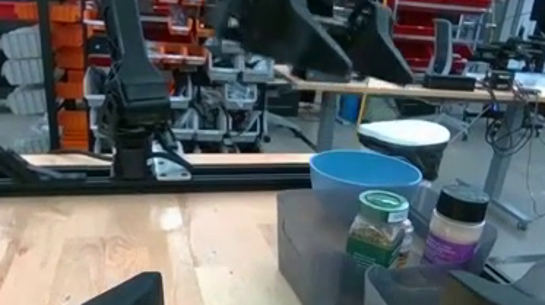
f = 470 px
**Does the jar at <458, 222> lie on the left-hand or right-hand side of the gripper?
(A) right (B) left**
(A) right

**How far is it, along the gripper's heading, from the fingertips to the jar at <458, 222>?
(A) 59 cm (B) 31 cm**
(B) 31 cm

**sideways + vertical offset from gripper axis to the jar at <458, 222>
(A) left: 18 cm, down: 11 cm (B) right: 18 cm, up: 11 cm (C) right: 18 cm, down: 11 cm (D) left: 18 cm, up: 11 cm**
(C) right: 18 cm, down: 11 cm

